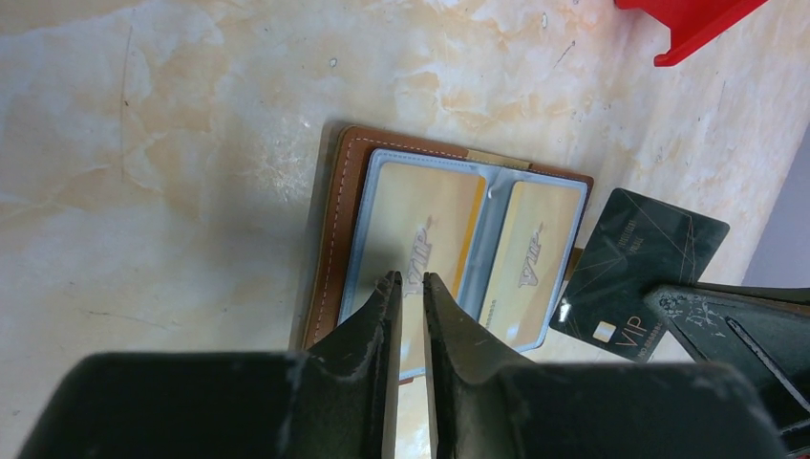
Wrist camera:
Which side of the dark credit card at (653, 243) needs a block so the brown wallet can't slide sideways into it, left or right, from the camera's view? left
If the dark credit card at (653, 243) were picked up and set down right beside the brown wallet, would it have moved mostly away from the camera or toward the camera? toward the camera
In the camera view, is neither 'the gripper is left of the dark credit card at (653, 243)' nor 'the dark credit card at (653, 243) is right of the gripper' false? yes
To stretch a string straight from the camera to one object, which needs the shorter string, the dark credit card at (653, 243) or the brown wallet? the brown wallet
